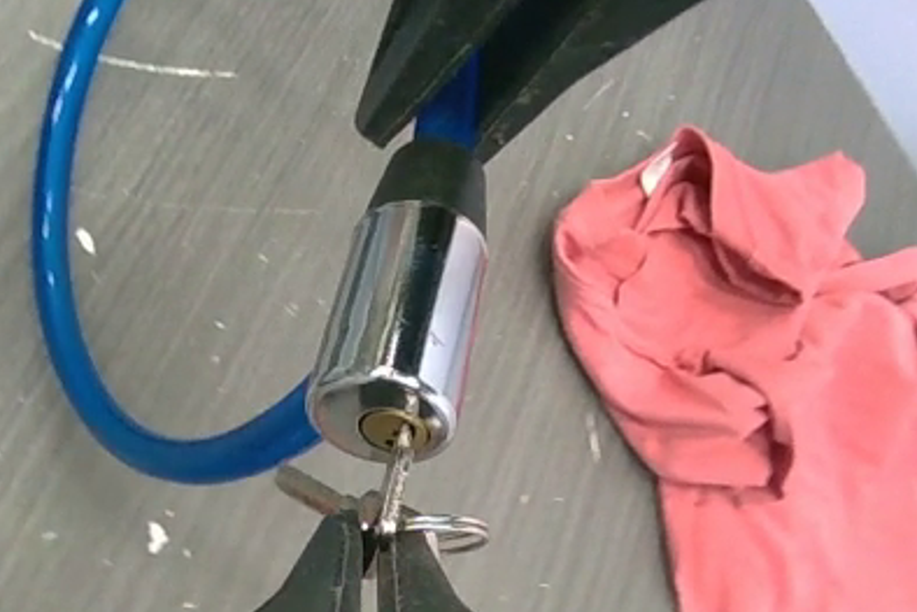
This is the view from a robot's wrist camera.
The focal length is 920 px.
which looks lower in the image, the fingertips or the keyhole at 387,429 the fingertips
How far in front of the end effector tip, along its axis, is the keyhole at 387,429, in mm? 11
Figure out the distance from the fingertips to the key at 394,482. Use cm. 1.1
